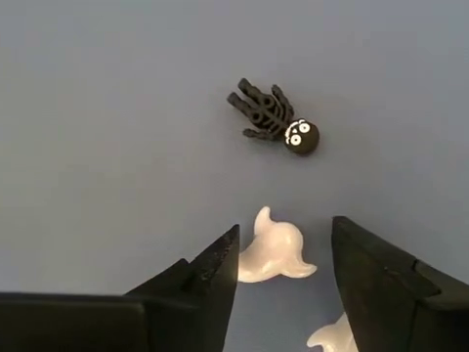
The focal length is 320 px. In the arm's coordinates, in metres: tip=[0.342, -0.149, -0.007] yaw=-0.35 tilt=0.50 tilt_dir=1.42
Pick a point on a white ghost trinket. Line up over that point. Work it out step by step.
White ghost trinket: pixel (271, 248)
Going straight down, the gripper lands at: (277, 234)
Offset right in the picture ≈ -0.001 m
Offset up in the picture ≈ -0.005 m
Picture right, in the arm's axes = (cos(yaw), sin(yaw)) = (cos(-0.35), sin(-0.35)) = (0.939, -0.343)
Picture up, in the arm's axes = (-sin(yaw), cos(yaw)) = (0.343, 0.939)
Move = offset right × picture right + offset up × picture up = -0.001 × (0.939, -0.343) + (-0.005) × (0.343, 0.939) = (-0.003, -0.004) m
Goal = tip + move = (0.342, -0.149) + (-0.003, -0.004) = (0.339, -0.153) m
Length of the move = √((-0.003)² + (-0.004)²) = 0.005 m
Lined up before the move (within 0.02 m)? 0.005 < 0.02, so yes
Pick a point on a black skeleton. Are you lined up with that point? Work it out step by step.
Black skeleton: pixel (273, 115)
Going straight down, the gripper lands at: (277, 234)
Offset right in the picture ≈ 0.000 m
Offset up in the picture ≈ 0.039 m
Picture right, in the arm's axes = (cos(yaw), sin(yaw)) = (cos(-0.35), sin(-0.35)) = (0.939, -0.343)
Picture up, in the arm's axes = (-sin(yaw), cos(yaw)) = (0.343, 0.939)
Move = offset right × picture right + offset up × picture up = 0.000 × (0.939, -0.343) + 0.039 × (0.343, 0.939) = (0.013, 0.037) m
Goal = tip + move = (0.342, -0.149) + (0.013, 0.037) = (0.355, -0.112) m
Length of the move = √(0.013² + 0.037²) = 0.039 m
Lined up (within 0.02 m)? 0.039 ≥ 0.02, so no
